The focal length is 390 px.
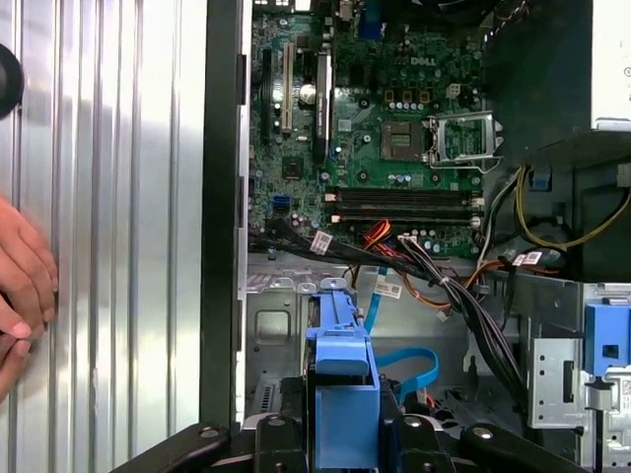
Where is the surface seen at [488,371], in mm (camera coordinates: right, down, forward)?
(161, 120, 358)

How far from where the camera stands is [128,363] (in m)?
0.40

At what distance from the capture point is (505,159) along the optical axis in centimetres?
37.2

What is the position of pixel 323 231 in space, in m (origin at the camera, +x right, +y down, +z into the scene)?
(0.010, -0.010, 0.395)

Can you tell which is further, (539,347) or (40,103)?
(40,103)

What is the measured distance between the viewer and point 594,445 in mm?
264

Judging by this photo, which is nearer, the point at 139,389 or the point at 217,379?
the point at 217,379

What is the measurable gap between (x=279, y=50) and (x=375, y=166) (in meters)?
0.15

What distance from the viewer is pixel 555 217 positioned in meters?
0.42

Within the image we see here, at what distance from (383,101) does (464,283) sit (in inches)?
7.98

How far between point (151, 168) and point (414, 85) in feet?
0.93

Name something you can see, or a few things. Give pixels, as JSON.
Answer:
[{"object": "blue ribbon cable", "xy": [431, 366]}]

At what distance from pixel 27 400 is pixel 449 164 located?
49.7 cm

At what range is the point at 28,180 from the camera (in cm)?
39.6

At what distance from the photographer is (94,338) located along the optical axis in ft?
1.32

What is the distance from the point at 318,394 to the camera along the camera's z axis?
12.6 cm

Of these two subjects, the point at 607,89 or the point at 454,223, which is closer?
the point at 607,89

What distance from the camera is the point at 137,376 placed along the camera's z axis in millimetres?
401
